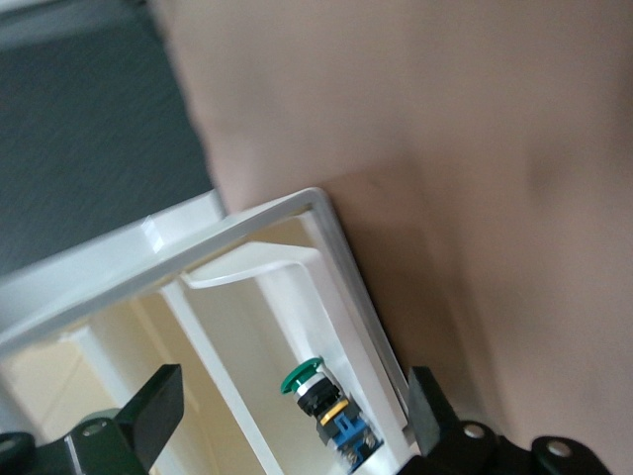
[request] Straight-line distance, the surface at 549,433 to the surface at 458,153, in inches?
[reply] ~7.5 inches.
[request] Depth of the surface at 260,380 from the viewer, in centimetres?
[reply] ~34.2 centimetres.
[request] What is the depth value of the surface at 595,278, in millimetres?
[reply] ~166 millimetres.
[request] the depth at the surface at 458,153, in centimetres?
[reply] ~20.1 centimetres.
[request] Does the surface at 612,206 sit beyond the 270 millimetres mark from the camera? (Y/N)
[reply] N.
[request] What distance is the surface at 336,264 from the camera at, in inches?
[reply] ~14.1 inches.
